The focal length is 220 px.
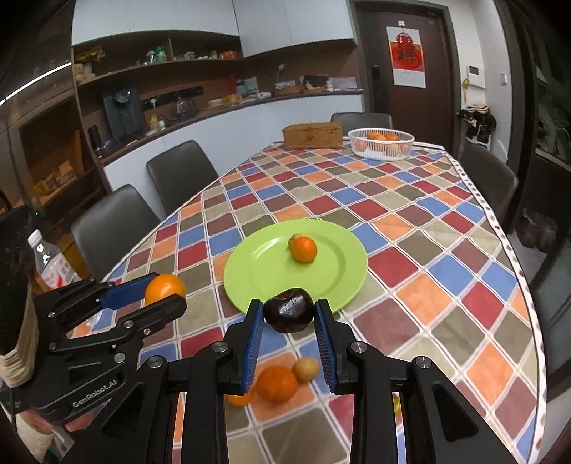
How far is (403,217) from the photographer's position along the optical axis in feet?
1.335

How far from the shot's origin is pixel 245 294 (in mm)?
301

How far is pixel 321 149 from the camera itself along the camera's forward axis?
0.852m

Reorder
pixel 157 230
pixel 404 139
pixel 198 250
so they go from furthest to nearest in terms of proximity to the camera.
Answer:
1. pixel 404 139
2. pixel 157 230
3. pixel 198 250

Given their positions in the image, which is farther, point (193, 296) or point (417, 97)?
point (417, 97)

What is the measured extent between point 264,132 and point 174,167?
1.101 m

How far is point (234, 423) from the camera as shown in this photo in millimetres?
173

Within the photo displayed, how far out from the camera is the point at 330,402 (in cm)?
18.4

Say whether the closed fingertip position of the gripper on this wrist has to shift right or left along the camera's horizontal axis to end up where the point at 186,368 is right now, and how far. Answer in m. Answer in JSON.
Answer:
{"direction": "left", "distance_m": 0.038}

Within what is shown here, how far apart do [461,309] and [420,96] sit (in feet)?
7.481

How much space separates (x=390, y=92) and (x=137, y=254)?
2.379 meters

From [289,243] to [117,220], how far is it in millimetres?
797

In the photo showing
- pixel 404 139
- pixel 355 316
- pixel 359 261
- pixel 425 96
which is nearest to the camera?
pixel 355 316

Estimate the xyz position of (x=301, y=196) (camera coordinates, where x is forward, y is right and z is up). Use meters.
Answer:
(0.534, 0.030, 0.122)

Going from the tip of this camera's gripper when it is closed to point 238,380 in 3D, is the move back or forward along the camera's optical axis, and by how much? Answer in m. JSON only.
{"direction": "back", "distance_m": 0.069}

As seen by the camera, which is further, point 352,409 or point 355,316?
point 355,316

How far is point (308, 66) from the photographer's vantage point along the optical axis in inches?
62.42

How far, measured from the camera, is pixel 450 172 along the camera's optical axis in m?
0.564

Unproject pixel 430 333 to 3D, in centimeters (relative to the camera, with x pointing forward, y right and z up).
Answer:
(21.7, 17.6, -10.8)

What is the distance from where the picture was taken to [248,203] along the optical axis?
55.0 cm

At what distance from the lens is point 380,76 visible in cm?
154.3

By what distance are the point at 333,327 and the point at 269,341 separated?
0.624 ft

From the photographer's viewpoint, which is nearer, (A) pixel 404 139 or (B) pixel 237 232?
(B) pixel 237 232

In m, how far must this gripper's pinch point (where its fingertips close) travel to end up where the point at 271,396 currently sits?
0.120

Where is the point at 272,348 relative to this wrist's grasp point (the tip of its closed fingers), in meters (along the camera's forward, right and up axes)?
(0.116, -0.021, -0.087)

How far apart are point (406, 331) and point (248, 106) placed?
190.6cm

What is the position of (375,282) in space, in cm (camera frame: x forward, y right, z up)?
(29.8, 12.4, -5.3)
